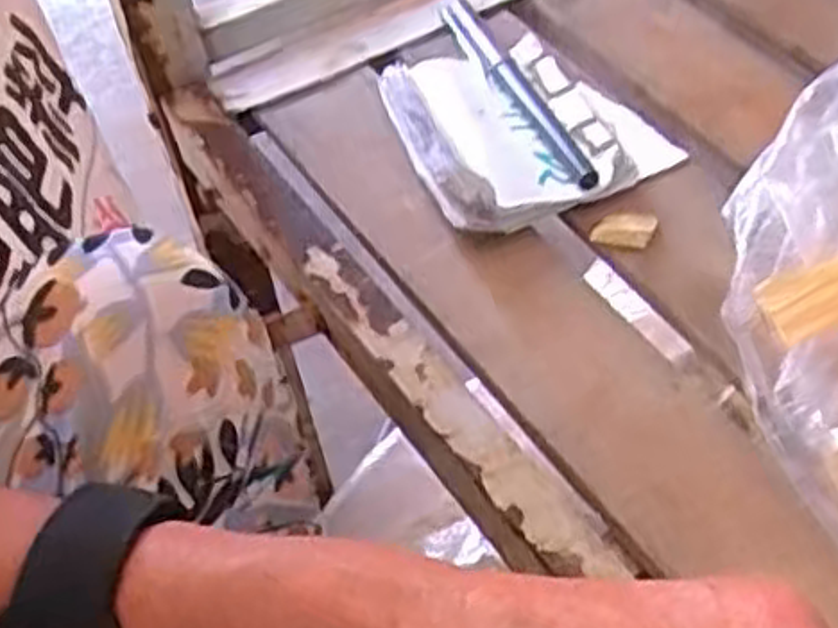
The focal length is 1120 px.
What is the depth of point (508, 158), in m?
0.464
